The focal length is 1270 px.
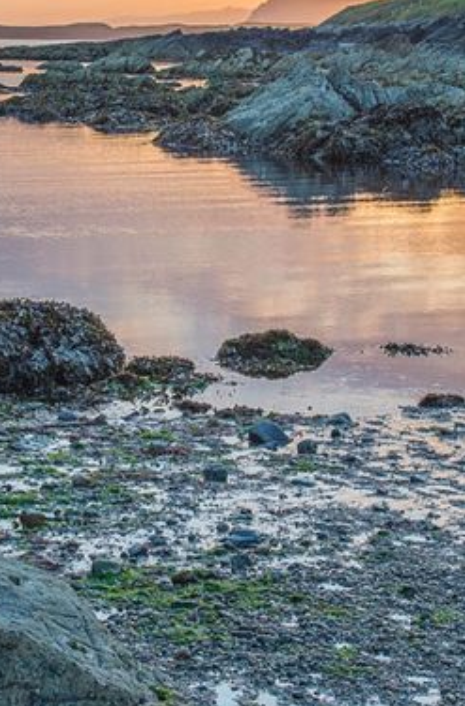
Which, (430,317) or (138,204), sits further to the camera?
(138,204)

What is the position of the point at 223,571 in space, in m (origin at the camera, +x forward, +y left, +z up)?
(9.78, 0.07, -1.65)

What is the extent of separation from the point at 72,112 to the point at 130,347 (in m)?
55.2

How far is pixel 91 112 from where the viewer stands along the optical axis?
7098cm

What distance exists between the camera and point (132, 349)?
18.5 meters

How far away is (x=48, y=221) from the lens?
3147 cm

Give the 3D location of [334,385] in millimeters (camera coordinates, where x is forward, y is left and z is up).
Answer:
(16588, -1317, -408)

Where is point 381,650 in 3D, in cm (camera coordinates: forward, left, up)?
(841, -96, -191)

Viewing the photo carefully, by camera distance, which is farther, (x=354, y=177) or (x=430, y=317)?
(x=354, y=177)

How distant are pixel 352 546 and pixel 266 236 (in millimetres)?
19379

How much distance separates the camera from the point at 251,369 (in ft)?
56.8

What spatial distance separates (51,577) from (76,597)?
0.96 feet

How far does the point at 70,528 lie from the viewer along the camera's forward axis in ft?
35.2

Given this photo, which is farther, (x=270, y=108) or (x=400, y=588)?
(x=270, y=108)

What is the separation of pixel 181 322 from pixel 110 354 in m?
3.58

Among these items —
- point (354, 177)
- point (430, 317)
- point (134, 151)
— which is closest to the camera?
point (430, 317)

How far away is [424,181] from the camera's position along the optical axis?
137 ft

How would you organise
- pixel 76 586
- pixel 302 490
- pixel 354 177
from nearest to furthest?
1. pixel 76 586
2. pixel 302 490
3. pixel 354 177

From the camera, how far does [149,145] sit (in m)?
54.3

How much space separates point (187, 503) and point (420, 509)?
6.78 ft

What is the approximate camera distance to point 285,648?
8.42m

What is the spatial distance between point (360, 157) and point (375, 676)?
134ft

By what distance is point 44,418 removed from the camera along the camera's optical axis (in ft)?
49.4
